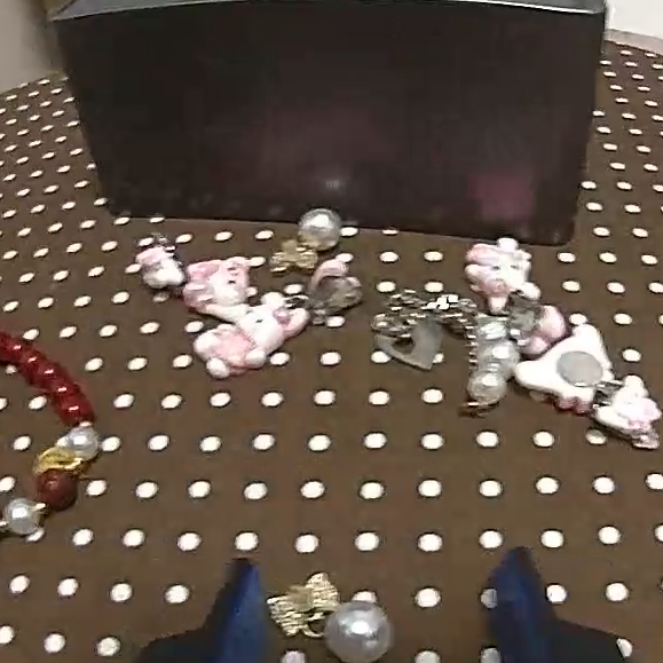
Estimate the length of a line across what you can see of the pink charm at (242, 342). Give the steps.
True span: about 2.6 cm
Edges: (206, 366), (300, 307)
Span in pixels = sqrt((300 - 206)^2 + (366 - 307)^2) = 111 px
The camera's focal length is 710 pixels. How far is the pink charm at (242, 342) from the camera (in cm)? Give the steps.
Distance from the camera = focal length * true span / span in pixels = 710 * 2.6 / 111 = 16.6 cm
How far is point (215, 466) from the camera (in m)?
0.148
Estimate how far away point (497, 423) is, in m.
0.152
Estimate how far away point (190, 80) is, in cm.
16.4
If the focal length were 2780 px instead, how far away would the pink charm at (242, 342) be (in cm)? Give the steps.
Distance from the camera = focal length * true span / span in pixels = 2780 * 2.6 / 111 = 65.1 cm
